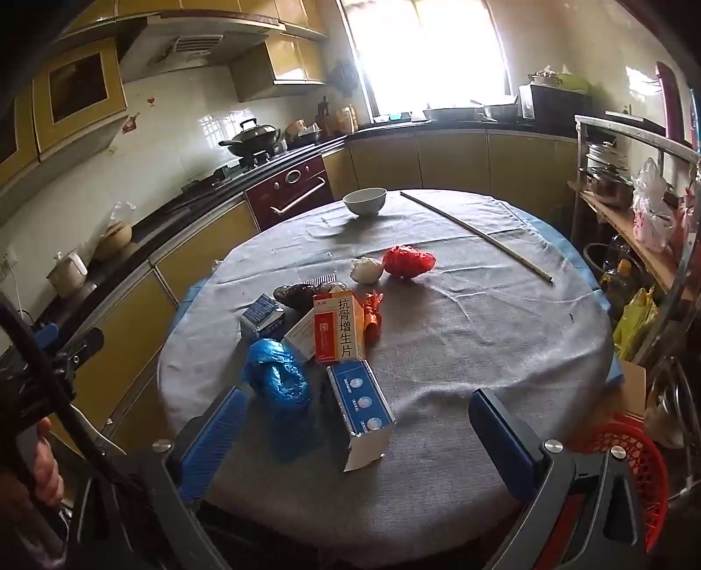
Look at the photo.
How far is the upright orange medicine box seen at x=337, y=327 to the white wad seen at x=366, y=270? 156 millimeters
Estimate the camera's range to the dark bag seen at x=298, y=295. It's about 401 millimeters away.
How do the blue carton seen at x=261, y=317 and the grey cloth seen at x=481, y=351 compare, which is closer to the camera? The grey cloth.
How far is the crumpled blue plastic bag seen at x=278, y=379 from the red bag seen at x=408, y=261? I get 264 millimeters.
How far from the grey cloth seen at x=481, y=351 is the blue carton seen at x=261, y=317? Somewhere around 301 millimeters.
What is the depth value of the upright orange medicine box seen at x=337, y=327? Roughly 302 millimeters.
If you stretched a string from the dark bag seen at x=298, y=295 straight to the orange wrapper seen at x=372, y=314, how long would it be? I get 122 millimeters.
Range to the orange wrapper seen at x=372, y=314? That's 350 millimeters.
